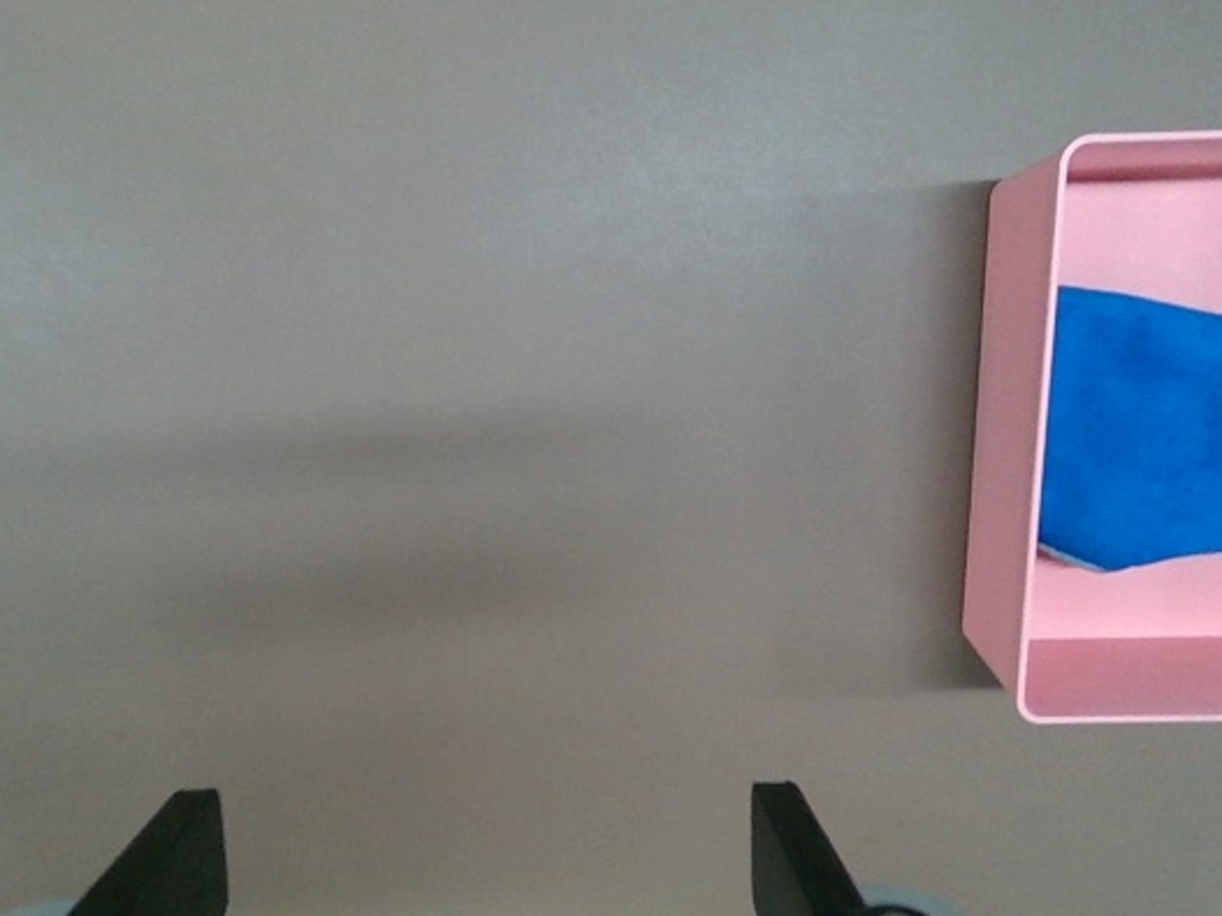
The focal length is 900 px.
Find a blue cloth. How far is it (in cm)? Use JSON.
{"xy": [1160, 451], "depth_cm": 54.2}
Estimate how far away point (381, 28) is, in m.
0.55
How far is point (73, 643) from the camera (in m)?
0.64
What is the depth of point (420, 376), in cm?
58.8
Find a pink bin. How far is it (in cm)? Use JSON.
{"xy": [1160, 214], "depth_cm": 54.8}
